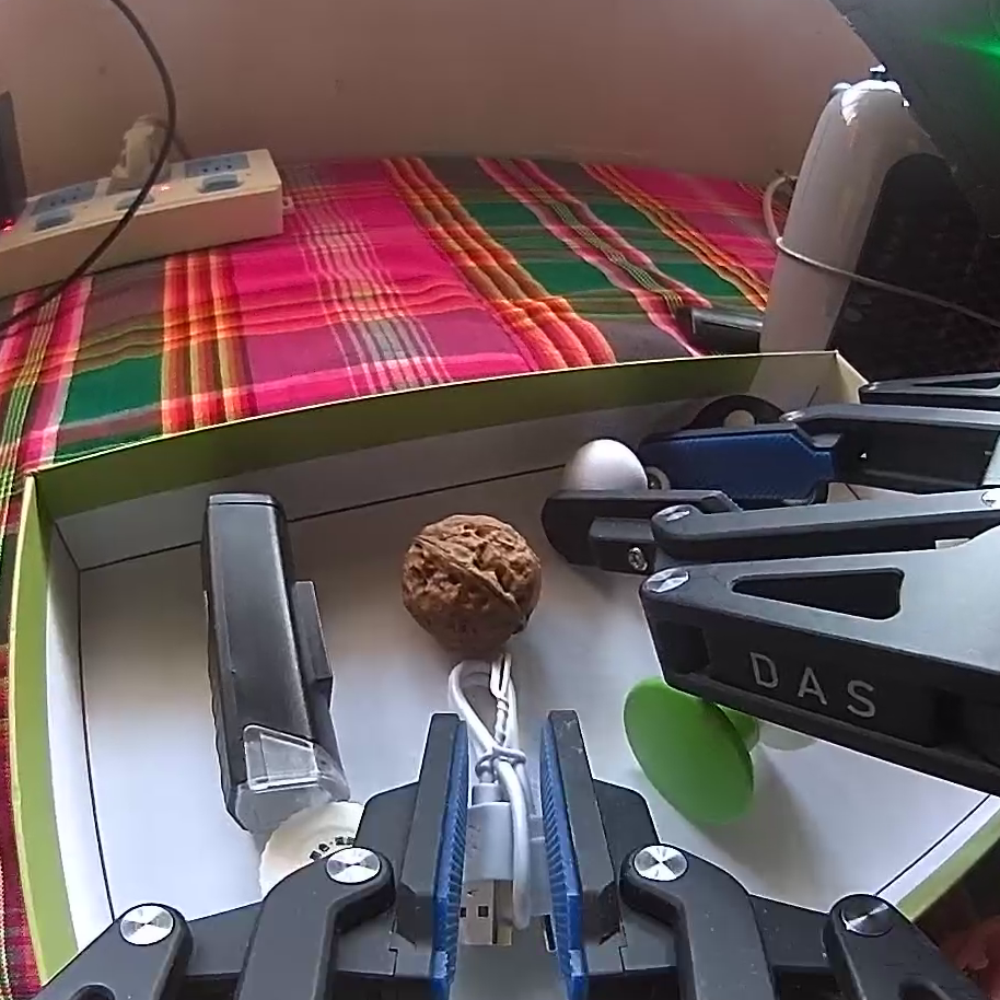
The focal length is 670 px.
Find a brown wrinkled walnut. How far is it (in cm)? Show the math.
Position in the image: (472, 586)
Endpoints: (415, 535), (525, 627)
Apparent size = sqrt((525 - 415)^2 + (627 - 535)^2) = 143 px
Actual size ≈ 3.0 cm
Depth = focal length * actual size / apparent size = 670 * 3.0 / 143 = 14.1 cm
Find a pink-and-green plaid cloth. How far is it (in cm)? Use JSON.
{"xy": [327, 300], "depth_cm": 24.4}
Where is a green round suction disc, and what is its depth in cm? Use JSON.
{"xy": [690, 748], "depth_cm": 12.0}
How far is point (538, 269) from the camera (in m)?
0.28
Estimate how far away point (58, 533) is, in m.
0.13
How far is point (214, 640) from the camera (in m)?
0.11
